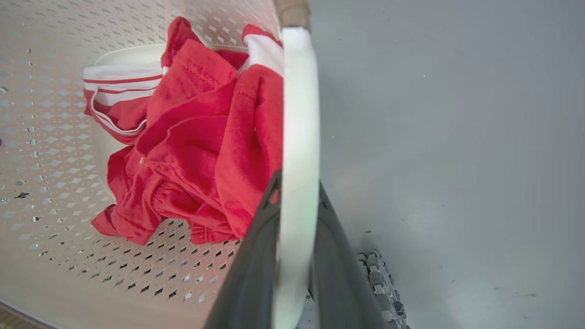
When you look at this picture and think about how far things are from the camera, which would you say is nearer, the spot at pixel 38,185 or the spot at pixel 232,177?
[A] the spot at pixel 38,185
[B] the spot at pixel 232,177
B
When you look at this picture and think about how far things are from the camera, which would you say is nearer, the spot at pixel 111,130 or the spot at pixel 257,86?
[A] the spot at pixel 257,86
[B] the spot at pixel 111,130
A
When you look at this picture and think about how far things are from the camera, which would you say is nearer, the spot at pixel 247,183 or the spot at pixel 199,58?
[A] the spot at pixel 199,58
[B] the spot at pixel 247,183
B
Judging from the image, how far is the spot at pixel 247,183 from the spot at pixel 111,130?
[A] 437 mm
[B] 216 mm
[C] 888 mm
B
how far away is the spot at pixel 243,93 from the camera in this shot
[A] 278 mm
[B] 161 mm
B
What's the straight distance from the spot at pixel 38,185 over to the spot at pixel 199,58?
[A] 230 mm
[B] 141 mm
A
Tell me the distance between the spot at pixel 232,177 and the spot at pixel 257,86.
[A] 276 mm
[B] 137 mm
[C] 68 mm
C
